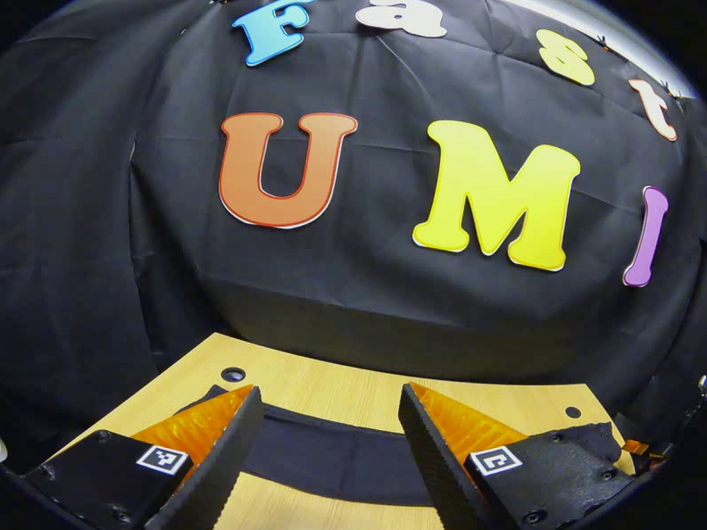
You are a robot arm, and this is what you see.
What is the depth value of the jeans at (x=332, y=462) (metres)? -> 0.347 metres.
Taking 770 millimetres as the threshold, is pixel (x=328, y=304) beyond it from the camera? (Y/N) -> N.
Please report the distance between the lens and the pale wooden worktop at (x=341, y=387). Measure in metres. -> 0.560 metres.
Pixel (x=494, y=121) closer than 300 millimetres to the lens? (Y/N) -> N.
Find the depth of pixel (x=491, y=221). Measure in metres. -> 0.503 metres.
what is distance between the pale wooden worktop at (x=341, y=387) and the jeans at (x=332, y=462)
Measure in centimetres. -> 22.0 centimetres.
